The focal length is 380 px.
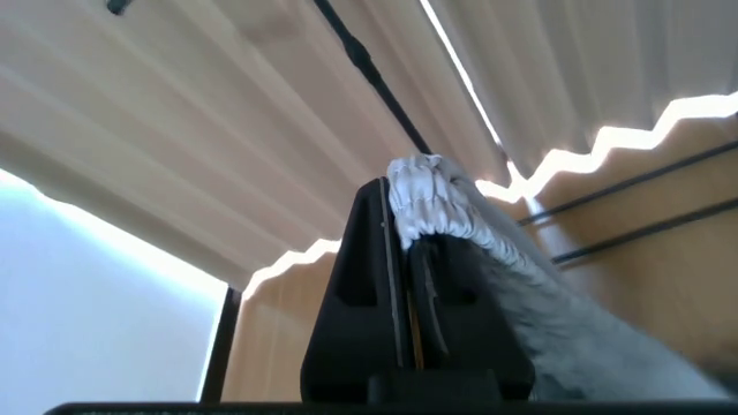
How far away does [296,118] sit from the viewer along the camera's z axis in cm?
111.6

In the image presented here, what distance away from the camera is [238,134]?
1.15 m

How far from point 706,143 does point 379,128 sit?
911mm

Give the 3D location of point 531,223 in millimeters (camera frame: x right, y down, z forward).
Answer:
(533, 58, 1223)

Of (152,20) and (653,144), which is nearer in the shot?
(152,20)

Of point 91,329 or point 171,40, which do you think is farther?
point 91,329

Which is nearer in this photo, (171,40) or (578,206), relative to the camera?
(171,40)

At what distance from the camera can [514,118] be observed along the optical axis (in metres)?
1.13

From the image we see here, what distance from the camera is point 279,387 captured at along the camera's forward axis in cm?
147.7

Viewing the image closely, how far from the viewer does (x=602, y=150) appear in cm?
120.8

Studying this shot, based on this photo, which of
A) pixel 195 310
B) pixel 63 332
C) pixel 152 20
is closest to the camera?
pixel 152 20

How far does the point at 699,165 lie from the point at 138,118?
62.22 inches

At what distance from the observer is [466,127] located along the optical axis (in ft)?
3.77

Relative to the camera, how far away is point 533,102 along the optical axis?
109.0cm

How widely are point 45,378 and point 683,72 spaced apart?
2072 millimetres

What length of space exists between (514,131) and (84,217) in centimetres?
154.6

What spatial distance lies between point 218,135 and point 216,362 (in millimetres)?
1075

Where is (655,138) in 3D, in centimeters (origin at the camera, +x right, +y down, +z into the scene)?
(87.3, -19.8, 113.8)

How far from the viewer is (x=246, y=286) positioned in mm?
1905

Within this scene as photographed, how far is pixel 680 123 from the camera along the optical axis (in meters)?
1.12

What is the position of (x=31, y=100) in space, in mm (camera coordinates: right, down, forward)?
(-927, -289, 1058)

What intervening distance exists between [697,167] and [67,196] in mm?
1972

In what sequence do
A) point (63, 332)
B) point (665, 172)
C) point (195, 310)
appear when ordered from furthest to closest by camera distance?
point (195, 310) > point (63, 332) > point (665, 172)
